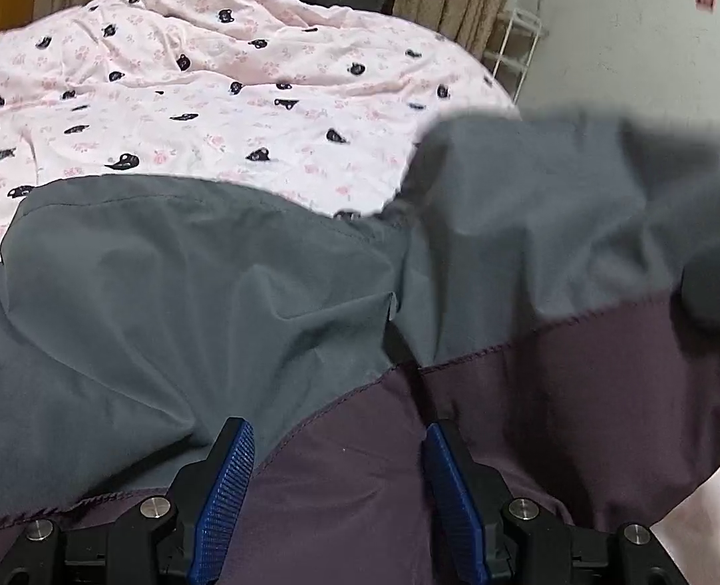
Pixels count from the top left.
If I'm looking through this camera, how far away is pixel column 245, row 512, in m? 0.093 m
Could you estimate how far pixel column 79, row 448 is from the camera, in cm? 8.6 cm
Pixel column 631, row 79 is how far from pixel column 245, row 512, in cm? 179.8 cm
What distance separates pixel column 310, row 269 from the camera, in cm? 16.3 cm
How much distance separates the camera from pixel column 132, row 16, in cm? 52.0 cm
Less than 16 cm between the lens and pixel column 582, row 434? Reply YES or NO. YES
